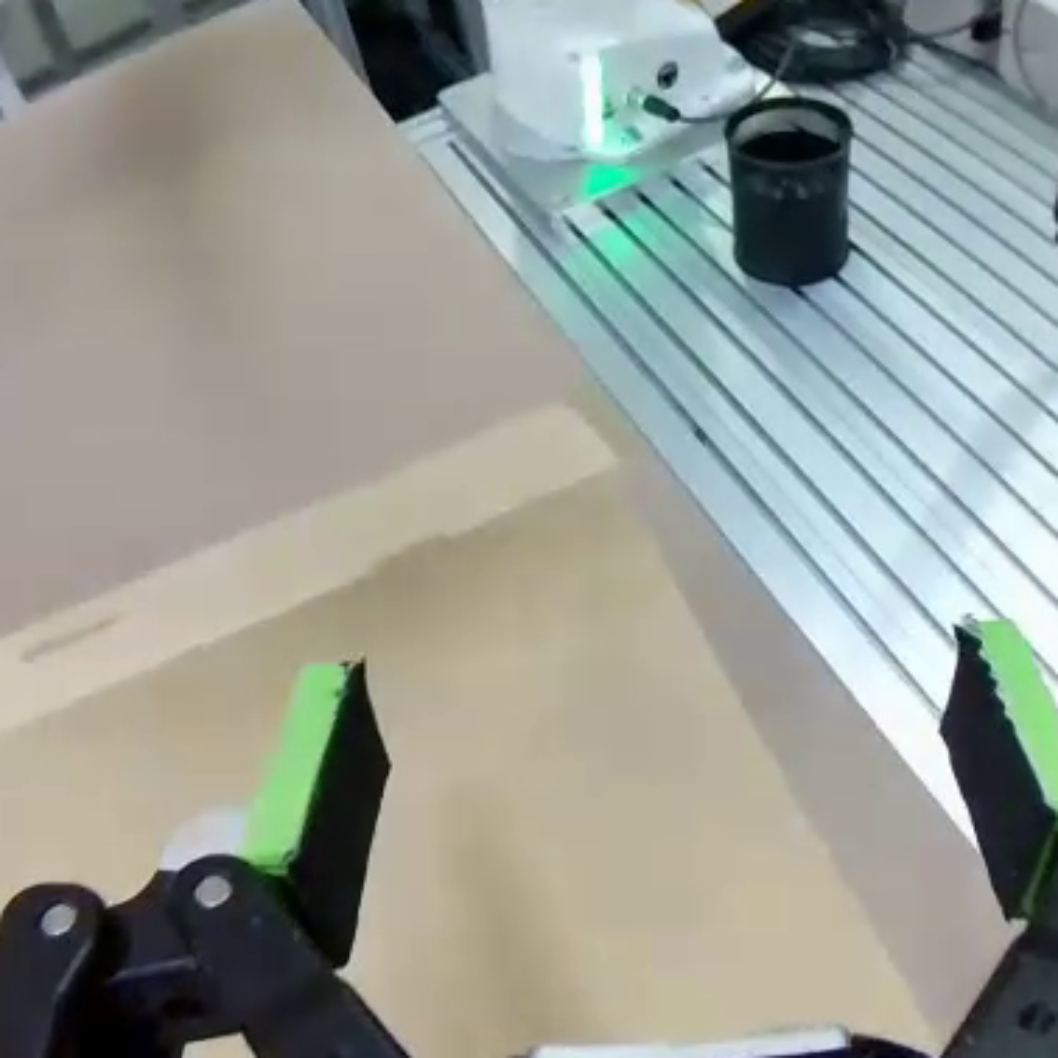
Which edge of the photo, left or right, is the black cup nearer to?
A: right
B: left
A
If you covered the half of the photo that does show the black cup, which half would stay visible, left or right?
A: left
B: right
A
